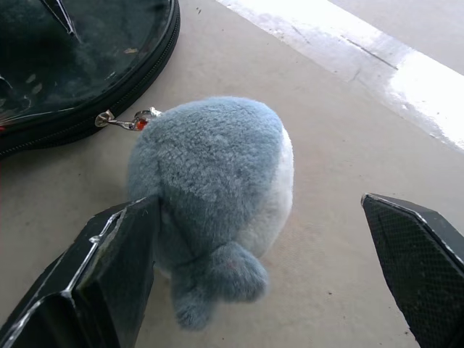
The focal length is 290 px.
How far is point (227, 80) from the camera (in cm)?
18.0
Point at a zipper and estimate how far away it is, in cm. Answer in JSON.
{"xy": [135, 88], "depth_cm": 17.3}
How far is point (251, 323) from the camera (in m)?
0.125
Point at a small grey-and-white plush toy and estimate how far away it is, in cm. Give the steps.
Pixel: (214, 157)
Opposite edges: (185, 104), (258, 297)
Size in pixels = sqrt((258 - 185)**2 + (297 - 104)**2) = 206 px
Real size ~ 7.2 cm
Distance from the camera = focal length * real size / size in pixels = 290 * 7.2 / 206 = 10.1 cm
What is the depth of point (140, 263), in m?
0.075
